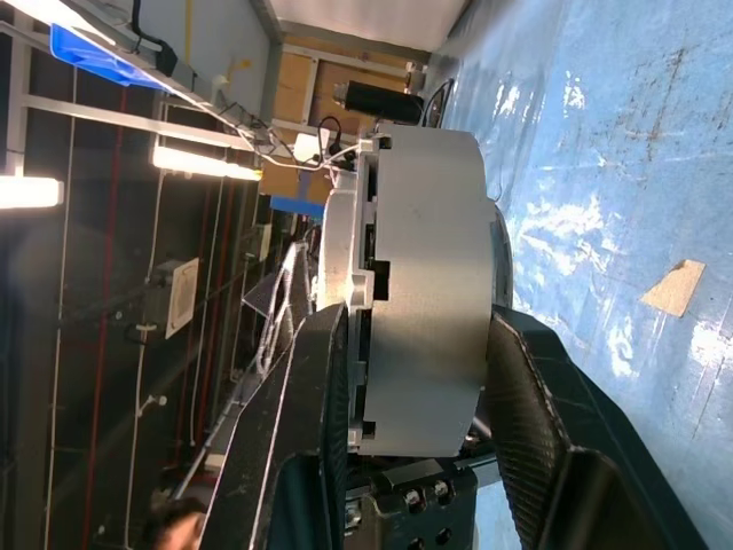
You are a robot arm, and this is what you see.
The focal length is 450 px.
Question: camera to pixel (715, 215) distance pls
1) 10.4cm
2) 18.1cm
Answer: 2

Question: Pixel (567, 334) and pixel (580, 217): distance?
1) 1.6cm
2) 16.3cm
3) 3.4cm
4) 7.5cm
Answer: 4

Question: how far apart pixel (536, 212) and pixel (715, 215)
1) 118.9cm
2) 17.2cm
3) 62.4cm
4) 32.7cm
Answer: 2

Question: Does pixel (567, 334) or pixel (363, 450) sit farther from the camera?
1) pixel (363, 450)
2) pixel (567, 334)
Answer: 2

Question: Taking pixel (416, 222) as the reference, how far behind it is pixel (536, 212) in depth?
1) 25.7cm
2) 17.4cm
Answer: 1

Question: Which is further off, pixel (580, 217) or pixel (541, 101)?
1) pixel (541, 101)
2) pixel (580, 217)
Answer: 1

